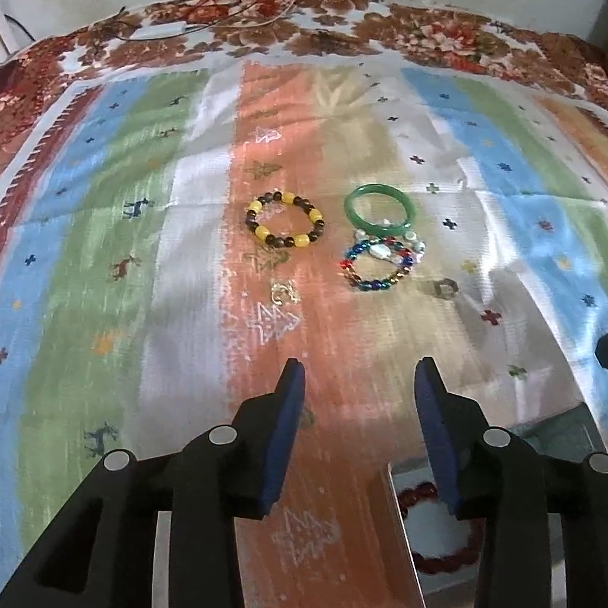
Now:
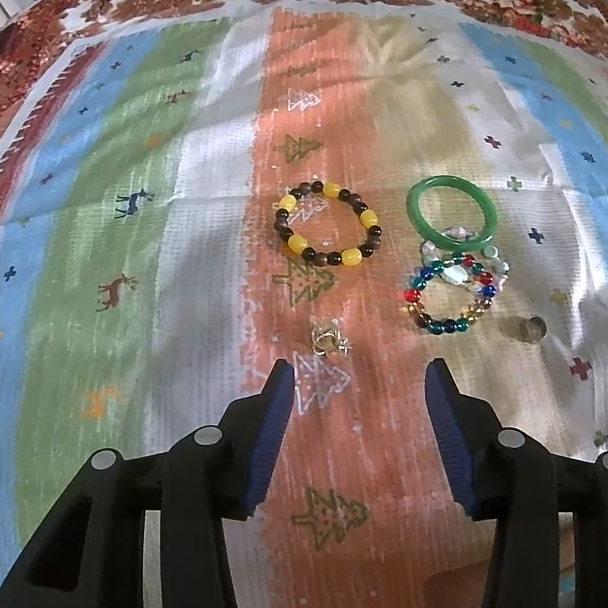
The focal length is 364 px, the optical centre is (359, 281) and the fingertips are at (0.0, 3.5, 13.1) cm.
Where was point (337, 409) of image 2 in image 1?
[290, 341]
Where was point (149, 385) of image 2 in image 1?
[148, 329]
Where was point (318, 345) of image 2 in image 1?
[275, 297]
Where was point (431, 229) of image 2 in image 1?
[363, 221]
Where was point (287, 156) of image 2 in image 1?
[255, 175]
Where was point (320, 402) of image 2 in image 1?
[277, 336]
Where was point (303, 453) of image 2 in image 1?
[263, 372]
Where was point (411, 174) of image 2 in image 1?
[348, 185]
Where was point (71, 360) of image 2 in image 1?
[84, 317]
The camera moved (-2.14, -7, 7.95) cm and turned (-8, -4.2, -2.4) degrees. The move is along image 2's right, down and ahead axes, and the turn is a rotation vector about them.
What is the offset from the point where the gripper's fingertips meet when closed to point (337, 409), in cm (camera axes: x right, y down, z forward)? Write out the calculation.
Same point in image 1: (290, 341)
Lens distortion: small
Corrected for the turn = (290, 341) rotated by (8, 4.2, 2.4) degrees = (317, 287)
Parallax in y = 287 − 409 = -122 px
Pixels from centre = 287 − 281 = 6 px
Depth = (focal length × move down − pixels from centre × move ahead) / parallax = (364 × (-7) − 6 × 7.95) / (-122) = (-2548 − 47.7) / (-122) = -2595.7 / (-122) = 21.3 cm
Right of the camera ≈ -1.3 cm
Down from the camera ≈ 7.9 cm
From the fingertips = (right, down, depth) − fingertips = (-1.3, 7.9, 21.3) − (0.0, 3.5, 13.1) = (-1.3, 4.4, 8.2) cm
If I closed now, would that point be between the fingertips? no
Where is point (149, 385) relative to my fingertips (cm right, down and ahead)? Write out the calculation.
Same point in image 1: (148, 329)
Lens distortion: too large to triangulate
Depth by eye ≈ 19.2 cm
Right of the camera ≈ -13.0 cm
Down from the camera ≈ 6.4 cm
From the fingertips = (right, down, depth) − fingertips = (-13.0, 6.4, 19.2) − (0.0, 3.5, 13.1) = (-13.0, 2.9, 6.1) cm
If I closed now, would that point be between the fingertips? no
